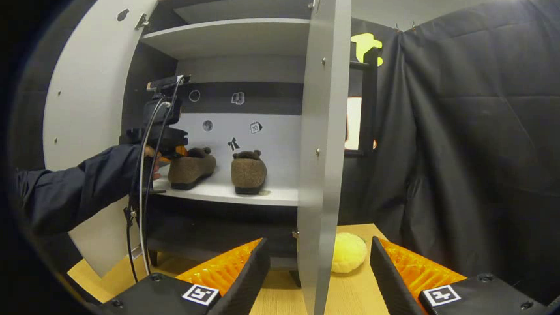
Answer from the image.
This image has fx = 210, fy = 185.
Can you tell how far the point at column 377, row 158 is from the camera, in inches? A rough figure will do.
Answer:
37 inches
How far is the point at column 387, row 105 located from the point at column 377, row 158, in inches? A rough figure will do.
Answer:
13 inches
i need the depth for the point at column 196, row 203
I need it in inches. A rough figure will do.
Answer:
29 inches
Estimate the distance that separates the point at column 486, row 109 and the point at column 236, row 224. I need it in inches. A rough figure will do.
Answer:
40 inches
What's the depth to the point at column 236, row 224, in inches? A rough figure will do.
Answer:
25 inches
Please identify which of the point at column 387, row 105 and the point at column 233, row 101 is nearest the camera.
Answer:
The point at column 233, row 101
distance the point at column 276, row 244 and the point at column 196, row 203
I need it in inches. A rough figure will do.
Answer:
15 inches
